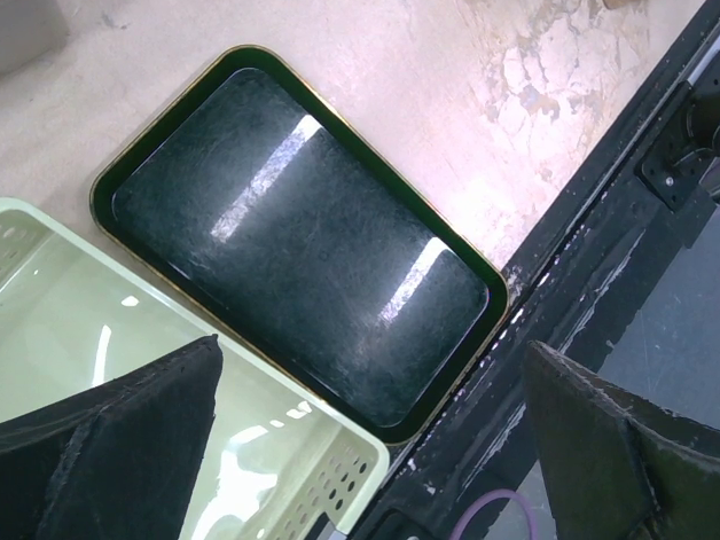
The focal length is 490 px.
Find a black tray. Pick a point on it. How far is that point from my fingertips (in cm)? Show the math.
Where the fingertips would meet: pixel (372, 350), depth ≈ 14.8 cm
Black tray: pixel (250, 198), depth ≈ 39.0 cm
Ahead = object depth - fingertip depth = 39.0 - 14.8 = 24.2 cm
Right of the fingertips ≈ -11.0 cm
Down from the fingertips ≈ -8.0 cm
Distance = √(ahead² + right² + down²) = √(24.2² + (-11.0)² + (-8.0)²) = 27.8 cm
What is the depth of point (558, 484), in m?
0.114
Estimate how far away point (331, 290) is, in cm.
41.3
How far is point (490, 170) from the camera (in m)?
0.465
